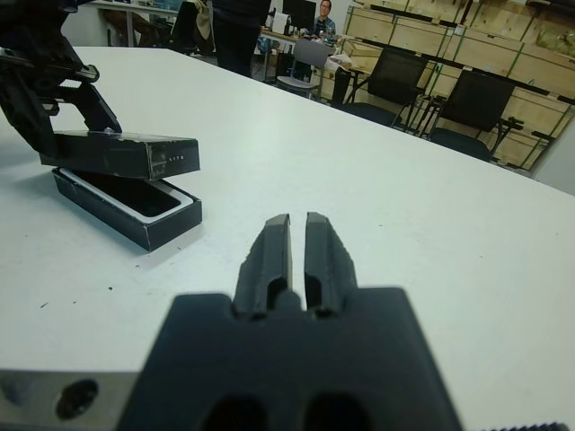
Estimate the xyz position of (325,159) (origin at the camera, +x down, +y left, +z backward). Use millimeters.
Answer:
(-102, -42, -381)

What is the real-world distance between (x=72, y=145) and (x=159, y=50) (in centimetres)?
75.6

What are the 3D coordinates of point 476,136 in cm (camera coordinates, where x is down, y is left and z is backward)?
(-77.7, -148.0, -218.2)

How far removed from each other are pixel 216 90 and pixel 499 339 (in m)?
0.603

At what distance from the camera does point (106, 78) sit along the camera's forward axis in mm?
472

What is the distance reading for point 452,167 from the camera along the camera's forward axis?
1.540 ft

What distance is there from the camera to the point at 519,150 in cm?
209.4

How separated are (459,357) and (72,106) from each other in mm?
509

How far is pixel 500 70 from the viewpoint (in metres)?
1.979

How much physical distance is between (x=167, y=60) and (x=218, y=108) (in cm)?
36.0

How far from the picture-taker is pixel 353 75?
8.025 ft

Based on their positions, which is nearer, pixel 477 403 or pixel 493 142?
pixel 477 403

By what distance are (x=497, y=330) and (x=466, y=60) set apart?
2661mm

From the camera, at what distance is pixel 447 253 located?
256 mm

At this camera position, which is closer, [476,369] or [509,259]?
[476,369]

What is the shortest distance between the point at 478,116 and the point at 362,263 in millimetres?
2433

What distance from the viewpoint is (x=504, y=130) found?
2.091m

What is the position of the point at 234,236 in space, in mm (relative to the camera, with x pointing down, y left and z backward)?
(5, 50, -215)

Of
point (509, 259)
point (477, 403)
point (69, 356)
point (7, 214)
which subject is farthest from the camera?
point (509, 259)

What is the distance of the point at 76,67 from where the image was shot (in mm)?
218

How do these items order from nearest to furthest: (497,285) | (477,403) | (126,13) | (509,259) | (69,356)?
(69,356) → (477,403) → (497,285) → (509,259) → (126,13)

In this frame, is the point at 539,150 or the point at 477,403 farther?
the point at 539,150

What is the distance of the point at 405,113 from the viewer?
241.6 centimetres
